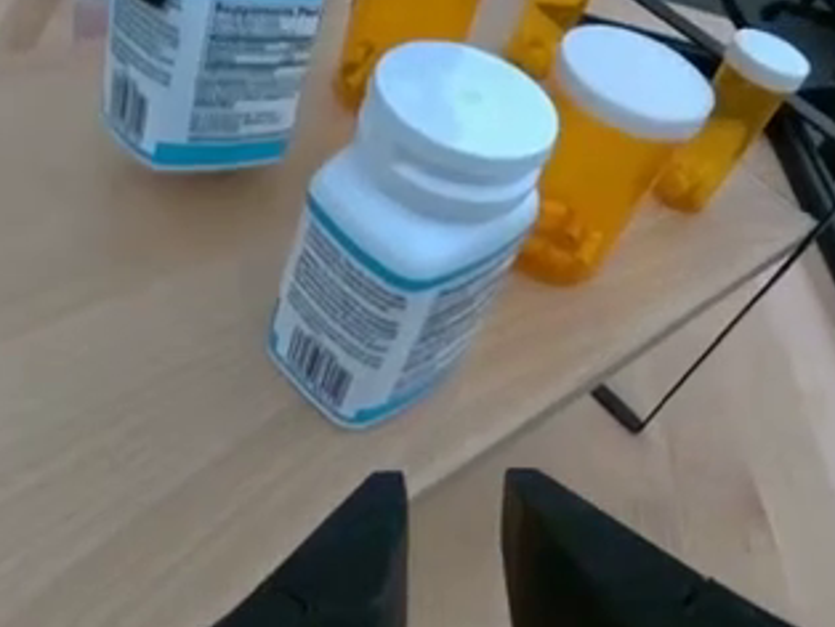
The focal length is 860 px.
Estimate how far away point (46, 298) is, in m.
0.216
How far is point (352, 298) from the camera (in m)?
0.184
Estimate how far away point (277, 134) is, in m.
0.248
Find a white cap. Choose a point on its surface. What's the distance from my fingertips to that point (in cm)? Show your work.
Where the fingertips would meet: pixel (450, 501), depth ≈ 10.9 cm
White cap: pixel (634, 83), depth ≈ 22.8 cm
Forward = object depth − fingertip depth = 22.8 − 10.9 = 11.9 cm
Right of the fingertips ≈ 6.1 cm
Down from the fingertips ≈ -9.1 cm
Total distance = √(forward² + right² + down²) = √(11.9² + 6.1² + (-9.1)²) = 16.2 cm
